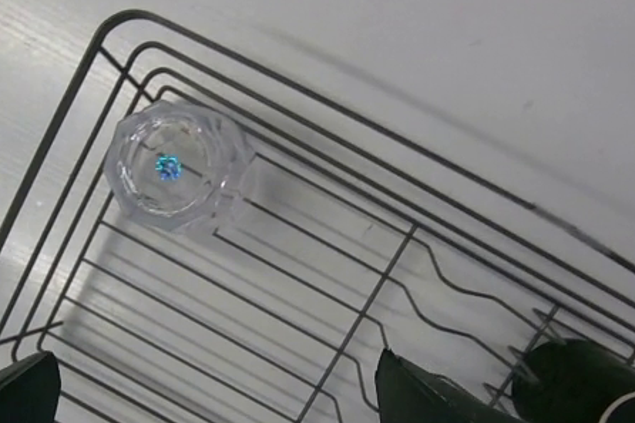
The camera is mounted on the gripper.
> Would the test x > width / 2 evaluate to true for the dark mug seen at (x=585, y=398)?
yes
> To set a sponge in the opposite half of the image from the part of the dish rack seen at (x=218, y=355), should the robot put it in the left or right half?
right
